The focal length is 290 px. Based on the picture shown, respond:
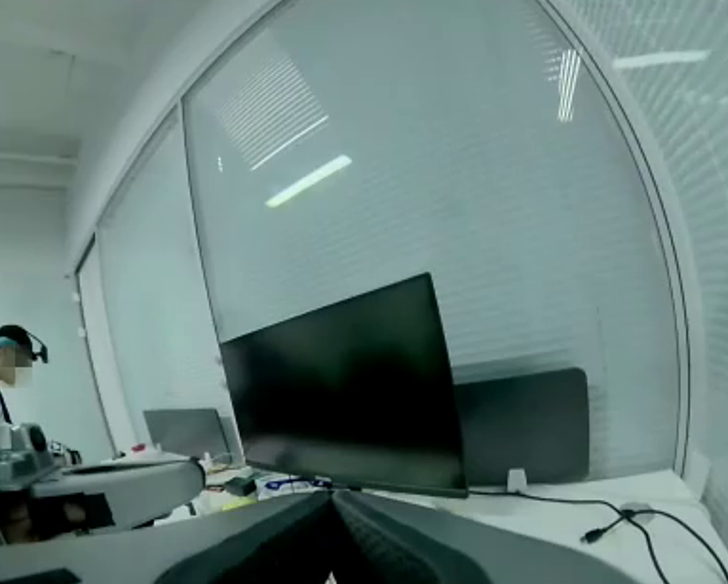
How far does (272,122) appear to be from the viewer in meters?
0.883

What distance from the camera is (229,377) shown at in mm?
731

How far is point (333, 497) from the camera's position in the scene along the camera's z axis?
0.288 feet

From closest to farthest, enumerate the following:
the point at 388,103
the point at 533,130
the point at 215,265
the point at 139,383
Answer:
the point at 533,130, the point at 388,103, the point at 215,265, the point at 139,383

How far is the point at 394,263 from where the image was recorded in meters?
0.693

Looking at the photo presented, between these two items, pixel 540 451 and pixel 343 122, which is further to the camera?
pixel 343 122

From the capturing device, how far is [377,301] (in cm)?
49.3

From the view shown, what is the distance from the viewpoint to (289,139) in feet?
2.783

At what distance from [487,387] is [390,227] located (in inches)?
16.56

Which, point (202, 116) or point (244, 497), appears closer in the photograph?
point (244, 497)

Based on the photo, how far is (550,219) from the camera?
0.546 meters

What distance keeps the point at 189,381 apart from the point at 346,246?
94.7 cm

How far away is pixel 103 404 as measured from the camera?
72.84 inches

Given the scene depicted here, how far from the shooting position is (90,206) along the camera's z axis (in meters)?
1.772

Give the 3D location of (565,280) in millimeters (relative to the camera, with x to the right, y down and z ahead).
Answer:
(404, -35, 530)

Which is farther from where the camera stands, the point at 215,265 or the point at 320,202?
the point at 215,265

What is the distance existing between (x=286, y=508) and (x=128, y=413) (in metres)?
2.316

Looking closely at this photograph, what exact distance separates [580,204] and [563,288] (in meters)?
0.172

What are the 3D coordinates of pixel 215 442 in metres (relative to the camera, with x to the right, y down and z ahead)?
(-0.602, 0.599, 0.963)

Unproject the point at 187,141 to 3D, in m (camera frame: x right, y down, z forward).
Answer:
(-0.768, -0.712, 1.120)

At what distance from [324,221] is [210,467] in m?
1.040

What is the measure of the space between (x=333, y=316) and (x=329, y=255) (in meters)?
0.279

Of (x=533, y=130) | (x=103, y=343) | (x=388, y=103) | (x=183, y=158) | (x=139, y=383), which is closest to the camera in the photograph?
(x=533, y=130)
